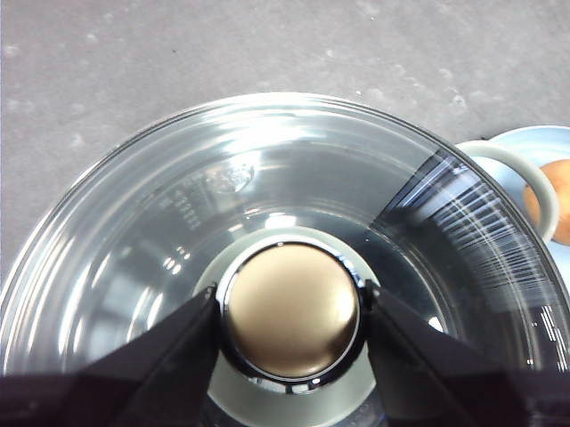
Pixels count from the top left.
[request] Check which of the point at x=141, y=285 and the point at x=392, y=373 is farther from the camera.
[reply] The point at x=141, y=285, I'd say.
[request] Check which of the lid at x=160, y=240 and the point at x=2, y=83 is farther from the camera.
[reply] The point at x=2, y=83, I'd say.
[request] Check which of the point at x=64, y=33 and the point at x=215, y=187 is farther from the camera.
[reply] The point at x=64, y=33, I'd say.
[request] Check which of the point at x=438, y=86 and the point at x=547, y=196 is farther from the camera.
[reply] The point at x=438, y=86, I'd say.
